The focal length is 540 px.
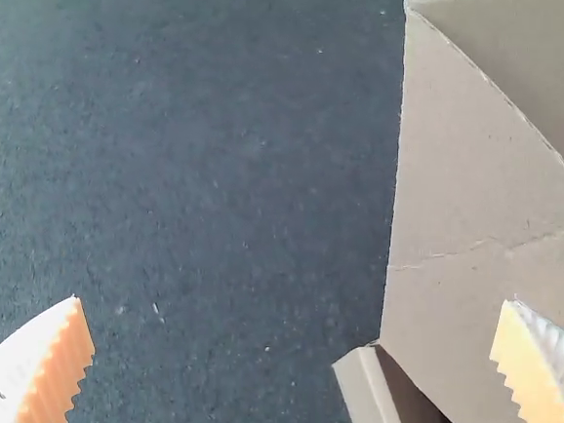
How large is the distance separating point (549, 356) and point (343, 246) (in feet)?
0.62

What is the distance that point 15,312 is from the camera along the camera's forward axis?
0.27 metres

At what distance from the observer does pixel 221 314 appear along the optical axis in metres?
0.27

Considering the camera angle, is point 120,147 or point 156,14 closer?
point 120,147

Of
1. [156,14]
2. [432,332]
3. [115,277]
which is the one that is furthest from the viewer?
[156,14]

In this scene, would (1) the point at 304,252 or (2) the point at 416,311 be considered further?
(1) the point at 304,252

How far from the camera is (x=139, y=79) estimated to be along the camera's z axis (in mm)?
324

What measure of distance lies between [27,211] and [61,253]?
38 millimetres

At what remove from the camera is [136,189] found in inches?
11.66

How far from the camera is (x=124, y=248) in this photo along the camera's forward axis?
283mm

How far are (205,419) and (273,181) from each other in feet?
0.44

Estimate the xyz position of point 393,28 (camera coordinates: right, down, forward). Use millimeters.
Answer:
(76, -126, 344)

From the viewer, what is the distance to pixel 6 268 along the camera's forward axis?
0.28 metres

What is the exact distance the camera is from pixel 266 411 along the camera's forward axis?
0.25 meters

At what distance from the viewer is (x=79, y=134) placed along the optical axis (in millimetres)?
309

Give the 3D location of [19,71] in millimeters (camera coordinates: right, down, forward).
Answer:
(-189, -101, 328)

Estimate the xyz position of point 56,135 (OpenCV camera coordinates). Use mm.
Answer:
(-142, -48, 308)

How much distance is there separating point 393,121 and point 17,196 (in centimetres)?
23.6

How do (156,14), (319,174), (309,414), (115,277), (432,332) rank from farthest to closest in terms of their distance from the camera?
1. (156,14)
2. (319,174)
3. (115,277)
4. (309,414)
5. (432,332)

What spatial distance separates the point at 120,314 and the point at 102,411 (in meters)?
0.06

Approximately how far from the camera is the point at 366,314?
274 mm

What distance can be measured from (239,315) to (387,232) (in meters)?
0.09

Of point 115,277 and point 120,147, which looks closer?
point 115,277
